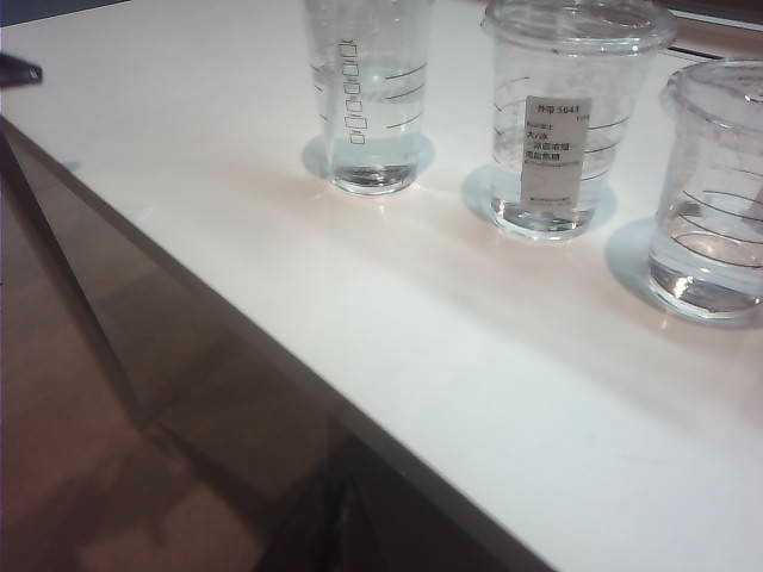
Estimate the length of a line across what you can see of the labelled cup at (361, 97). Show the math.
Physical span ≈ 6.9 cm
Edge pixels: (317, 97), (422, 97)
Span in the image = 422 - 317 = 105 px
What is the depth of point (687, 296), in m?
0.28
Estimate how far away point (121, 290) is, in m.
1.44
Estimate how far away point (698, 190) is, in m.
0.25
